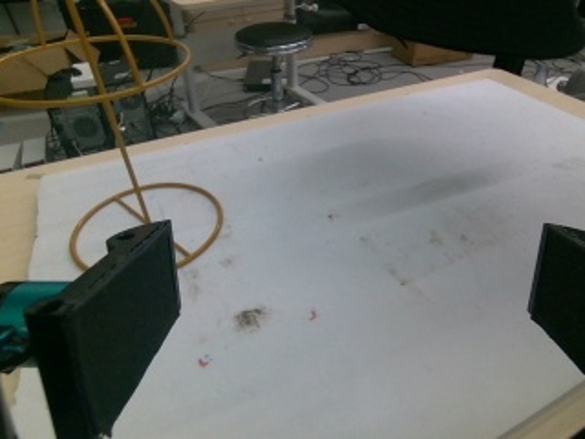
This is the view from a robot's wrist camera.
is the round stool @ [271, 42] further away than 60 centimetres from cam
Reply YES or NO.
YES.

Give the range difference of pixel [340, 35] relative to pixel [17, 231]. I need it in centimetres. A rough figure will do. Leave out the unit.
234

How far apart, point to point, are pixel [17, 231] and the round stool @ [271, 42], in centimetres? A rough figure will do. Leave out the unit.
130

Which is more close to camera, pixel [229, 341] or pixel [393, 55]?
pixel [229, 341]

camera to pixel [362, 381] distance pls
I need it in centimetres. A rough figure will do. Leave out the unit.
30

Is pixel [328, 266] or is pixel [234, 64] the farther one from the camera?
pixel [234, 64]

